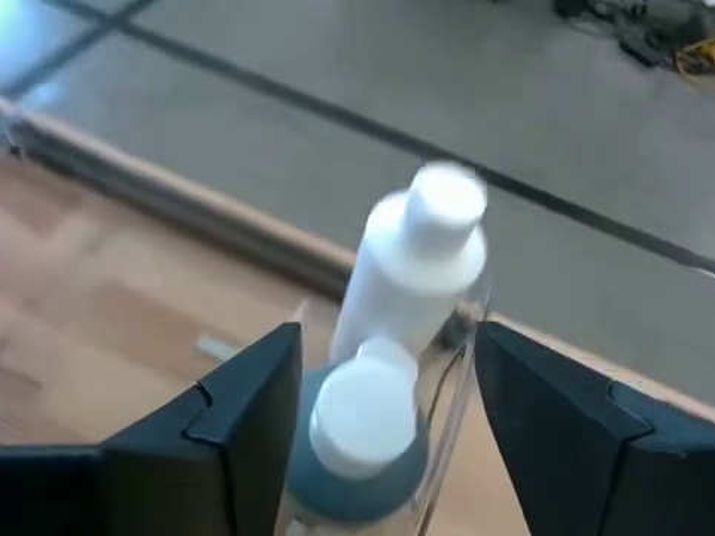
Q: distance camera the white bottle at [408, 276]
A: 18.1 cm
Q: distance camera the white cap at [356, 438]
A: 13.5 cm
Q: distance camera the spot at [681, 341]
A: 142.0 cm
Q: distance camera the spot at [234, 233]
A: 33.3 cm
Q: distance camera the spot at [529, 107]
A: 190.2 cm
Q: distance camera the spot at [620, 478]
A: 6.2 cm
